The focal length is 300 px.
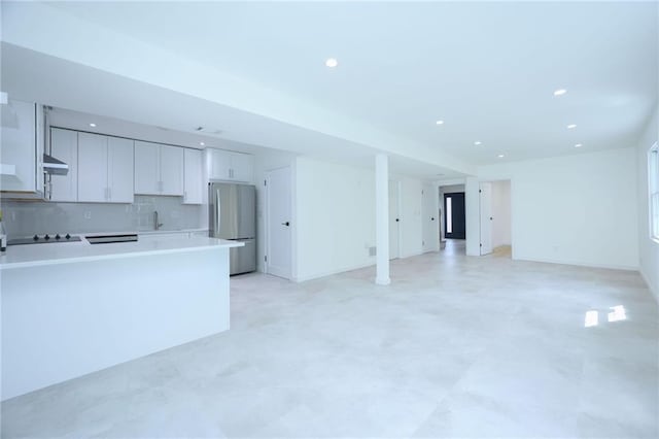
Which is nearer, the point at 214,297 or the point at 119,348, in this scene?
the point at 119,348

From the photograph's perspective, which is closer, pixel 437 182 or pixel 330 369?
pixel 330 369

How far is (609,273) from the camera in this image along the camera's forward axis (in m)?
5.42

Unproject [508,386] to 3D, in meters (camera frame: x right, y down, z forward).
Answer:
(1.18, 1.10, 1.95)

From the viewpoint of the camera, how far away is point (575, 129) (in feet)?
14.5

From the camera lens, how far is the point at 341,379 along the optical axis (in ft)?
6.80

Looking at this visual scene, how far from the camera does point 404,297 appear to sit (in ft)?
13.4

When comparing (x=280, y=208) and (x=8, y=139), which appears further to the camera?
(x=280, y=208)

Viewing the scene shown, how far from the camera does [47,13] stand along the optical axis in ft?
5.84

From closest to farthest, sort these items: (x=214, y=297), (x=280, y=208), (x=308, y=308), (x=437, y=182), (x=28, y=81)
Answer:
(x=28, y=81)
(x=214, y=297)
(x=308, y=308)
(x=280, y=208)
(x=437, y=182)

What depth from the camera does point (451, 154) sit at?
629 centimetres

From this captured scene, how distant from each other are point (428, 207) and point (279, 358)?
7413mm

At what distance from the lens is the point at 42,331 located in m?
2.09

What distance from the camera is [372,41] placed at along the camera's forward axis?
2.13 metres

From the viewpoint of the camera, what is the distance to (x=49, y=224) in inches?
180

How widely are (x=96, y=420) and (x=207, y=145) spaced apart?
4.66m

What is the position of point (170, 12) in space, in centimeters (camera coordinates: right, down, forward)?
(-98, -127, 183)

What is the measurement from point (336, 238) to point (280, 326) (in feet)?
9.35

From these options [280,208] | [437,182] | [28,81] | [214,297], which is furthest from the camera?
[437,182]

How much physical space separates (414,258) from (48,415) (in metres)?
6.96

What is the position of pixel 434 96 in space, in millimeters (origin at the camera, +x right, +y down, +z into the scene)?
(1104, -1300, 3133)

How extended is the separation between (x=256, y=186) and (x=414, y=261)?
4026 millimetres

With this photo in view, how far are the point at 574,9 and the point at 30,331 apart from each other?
413 cm
